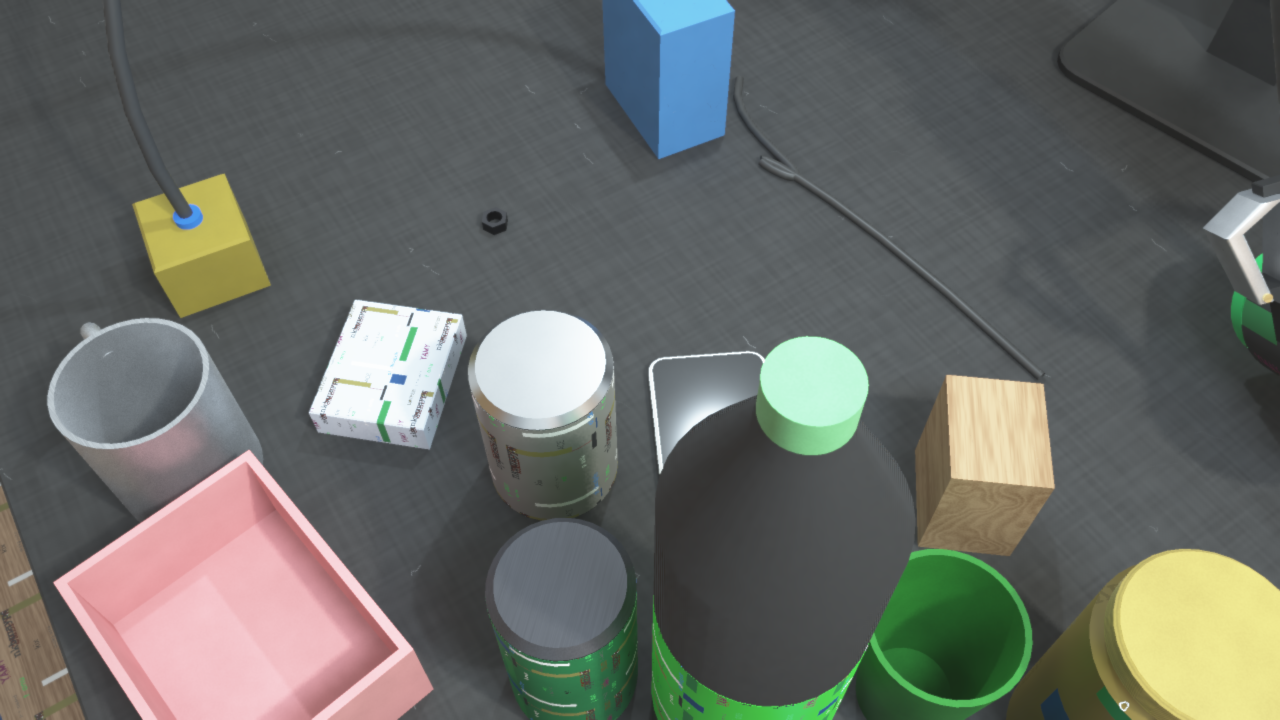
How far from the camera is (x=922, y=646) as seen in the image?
1.871 feet

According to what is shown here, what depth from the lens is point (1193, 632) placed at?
16.85 inches

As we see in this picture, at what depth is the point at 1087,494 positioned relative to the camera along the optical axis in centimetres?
63.1

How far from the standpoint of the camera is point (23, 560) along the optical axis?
1.406 m

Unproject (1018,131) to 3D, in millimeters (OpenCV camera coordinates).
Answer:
(277, -167, 799)

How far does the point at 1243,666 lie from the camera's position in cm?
42.0

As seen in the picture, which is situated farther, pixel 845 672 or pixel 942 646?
pixel 942 646

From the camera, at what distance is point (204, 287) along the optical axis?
692 mm

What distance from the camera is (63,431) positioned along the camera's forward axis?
54.4cm

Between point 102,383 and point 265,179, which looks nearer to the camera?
point 102,383

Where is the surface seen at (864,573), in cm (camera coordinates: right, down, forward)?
(7.0, 6.7, 34.1)

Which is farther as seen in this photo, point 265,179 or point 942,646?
point 265,179

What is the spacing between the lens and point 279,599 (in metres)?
0.593

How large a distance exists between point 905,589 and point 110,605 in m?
0.410

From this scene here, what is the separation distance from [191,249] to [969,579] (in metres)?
0.491

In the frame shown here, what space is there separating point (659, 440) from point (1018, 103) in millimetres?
401

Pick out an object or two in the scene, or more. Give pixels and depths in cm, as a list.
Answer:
- bin (240, 613): 58.9 cm

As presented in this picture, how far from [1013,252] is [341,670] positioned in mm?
498
